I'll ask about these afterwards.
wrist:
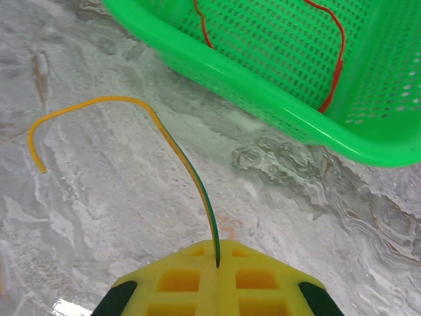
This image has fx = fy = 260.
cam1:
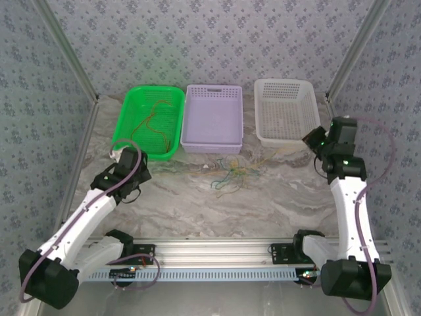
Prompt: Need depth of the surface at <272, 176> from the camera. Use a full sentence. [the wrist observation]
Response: Seen from the camera, the surface at <272, 176> lies at a depth of 10 inches.

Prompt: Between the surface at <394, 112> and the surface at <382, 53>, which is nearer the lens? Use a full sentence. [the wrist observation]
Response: Of the surface at <382, 53> and the surface at <394, 112>, the camera is closer to the surface at <394, 112>.

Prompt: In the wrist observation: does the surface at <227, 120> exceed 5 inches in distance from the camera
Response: Yep.

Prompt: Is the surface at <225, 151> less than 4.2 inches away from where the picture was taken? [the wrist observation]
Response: Nope.

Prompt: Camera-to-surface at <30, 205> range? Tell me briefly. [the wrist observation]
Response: The surface at <30, 205> is at a depth of 8 inches.

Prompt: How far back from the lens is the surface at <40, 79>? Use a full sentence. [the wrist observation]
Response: The estimated depth of the surface at <40, 79> from the camera is 9 inches.

